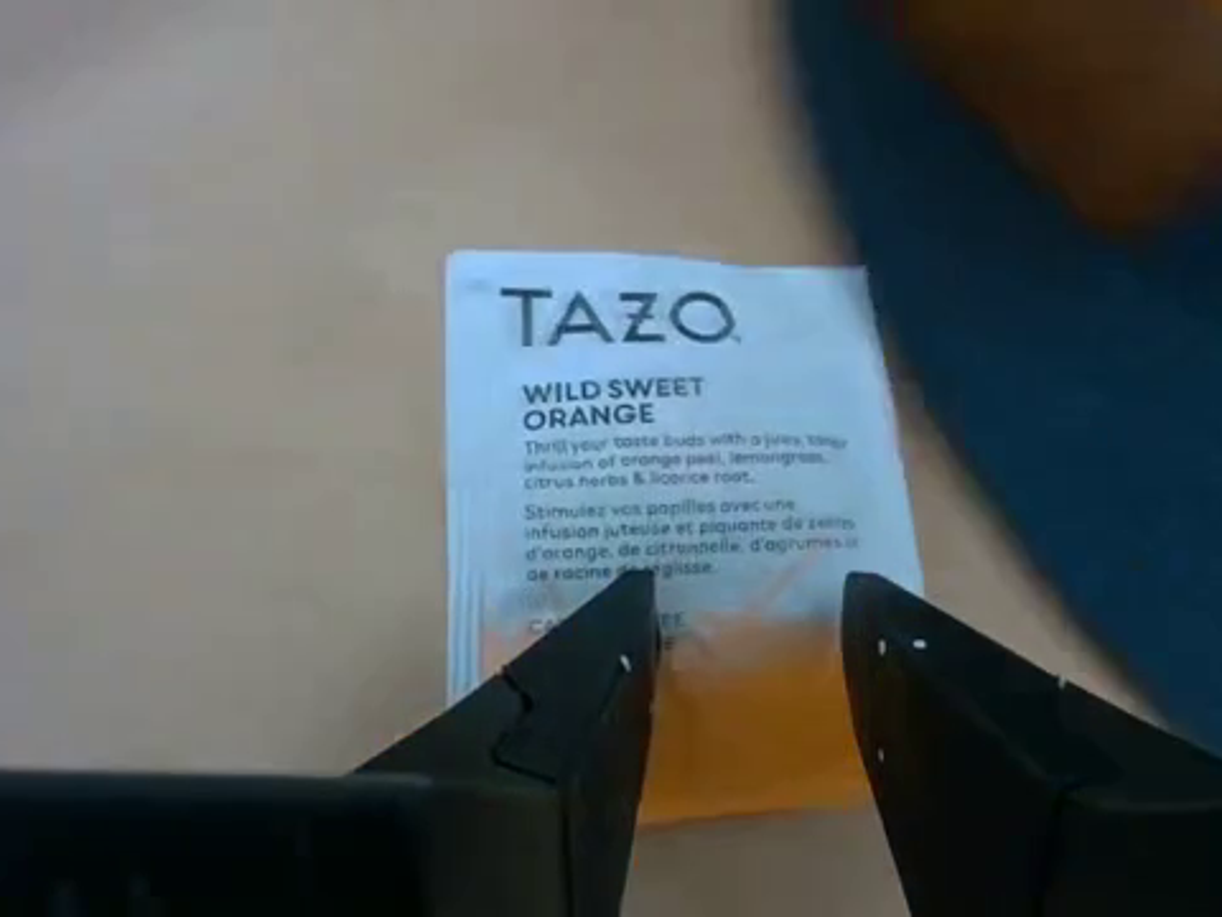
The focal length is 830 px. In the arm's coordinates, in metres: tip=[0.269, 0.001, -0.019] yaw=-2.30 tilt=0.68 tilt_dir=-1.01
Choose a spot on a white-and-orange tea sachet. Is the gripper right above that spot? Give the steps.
White-and-orange tea sachet: at (678, 436)
Spot straight below the gripper: (708, 617)
Gap right in the picture ~ -0.003 m
Gap up in the picture ~ 0.028 m
Picture right, in the arm's axes = (cos(yaw), sin(yaw)) = (cos(-2.30), sin(-2.30)) = (-0.666, -0.746)
Picture up, in the arm's axes = (-sin(yaw), cos(yaw)) = (0.746, -0.666)
Move = gap right * picture right + gap up * picture up = -0.003 * (-0.666, -0.746) + 0.028 * (0.746, -0.666) = (0.023, -0.016) m
Goal = tip + move = (0.269, 0.001) + (0.023, -0.016) = (0.292, -0.015) m
Distance to move = sqrt(0.023**2 + (-0.016)**2) = 0.028 m
Lined up (within 0.02 m)? 0.028 >= 0.02, so no
